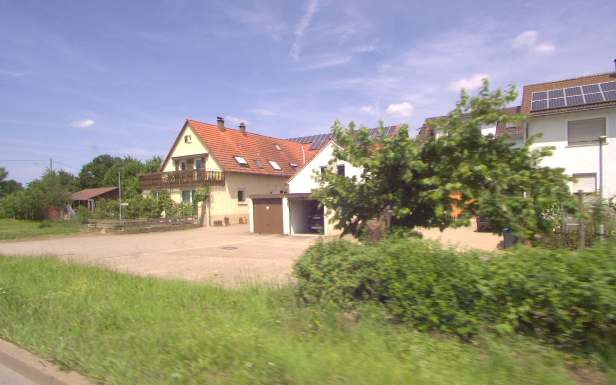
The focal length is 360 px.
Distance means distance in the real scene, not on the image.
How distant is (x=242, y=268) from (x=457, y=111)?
7.88m

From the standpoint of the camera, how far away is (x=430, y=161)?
6.88 m

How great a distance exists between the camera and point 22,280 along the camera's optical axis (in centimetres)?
612

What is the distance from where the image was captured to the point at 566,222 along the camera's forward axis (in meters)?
16.2

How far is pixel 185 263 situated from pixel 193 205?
18.0m

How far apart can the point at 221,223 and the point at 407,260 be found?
27.5 metres

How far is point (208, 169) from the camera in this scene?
3270 cm

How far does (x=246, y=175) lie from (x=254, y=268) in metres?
23.0

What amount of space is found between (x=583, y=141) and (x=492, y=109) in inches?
694

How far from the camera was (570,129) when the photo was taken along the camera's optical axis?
64.1ft

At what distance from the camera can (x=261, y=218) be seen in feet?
78.2

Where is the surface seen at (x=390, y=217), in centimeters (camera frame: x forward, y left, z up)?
(627, -144, -42)

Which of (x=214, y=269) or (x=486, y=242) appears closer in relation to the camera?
(x=214, y=269)

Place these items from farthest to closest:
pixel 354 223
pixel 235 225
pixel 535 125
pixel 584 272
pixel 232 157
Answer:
1. pixel 232 157
2. pixel 235 225
3. pixel 535 125
4. pixel 354 223
5. pixel 584 272

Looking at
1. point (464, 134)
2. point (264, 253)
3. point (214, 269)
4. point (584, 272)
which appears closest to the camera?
point (584, 272)

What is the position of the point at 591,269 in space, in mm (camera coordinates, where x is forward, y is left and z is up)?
(4012, -3229, -846)

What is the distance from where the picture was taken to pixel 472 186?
613 centimetres

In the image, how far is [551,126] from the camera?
19.9 m

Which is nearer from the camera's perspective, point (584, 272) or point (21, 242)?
point (584, 272)

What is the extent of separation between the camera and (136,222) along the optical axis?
29.5m

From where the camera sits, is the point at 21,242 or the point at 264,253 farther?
the point at 21,242

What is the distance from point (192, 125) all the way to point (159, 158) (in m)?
9.07

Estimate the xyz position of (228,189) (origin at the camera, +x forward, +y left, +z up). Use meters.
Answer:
(31.87, 6.99, 0.21)
